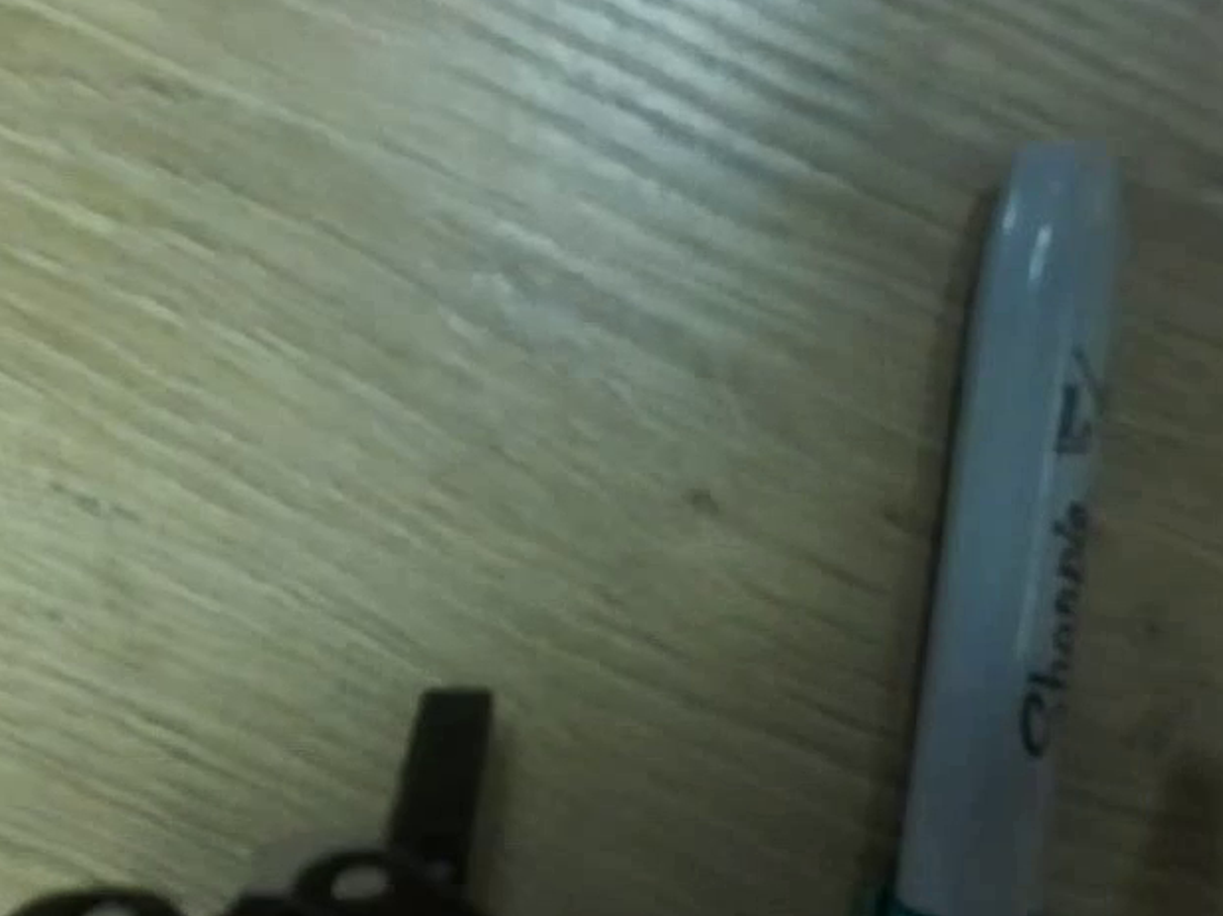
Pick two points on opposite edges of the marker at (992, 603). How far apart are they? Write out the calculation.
True size ≈ 1.6 cm
Endpoints: (930, 596), (1075, 614)
Size in pixels = √((1075 - 930)² + (614 - 596)²) = 146 px
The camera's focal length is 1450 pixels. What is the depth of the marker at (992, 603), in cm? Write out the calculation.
Depth = focal length × true size / size in pixels = 1450 × 1.6 / 146 = 15.9 cm
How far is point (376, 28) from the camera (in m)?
0.174
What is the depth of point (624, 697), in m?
0.182
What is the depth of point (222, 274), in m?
0.179
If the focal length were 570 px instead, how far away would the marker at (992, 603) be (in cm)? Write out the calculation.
Depth = focal length × true size / size in pixels = 570 × 1.6 / 146 = 6.2 cm
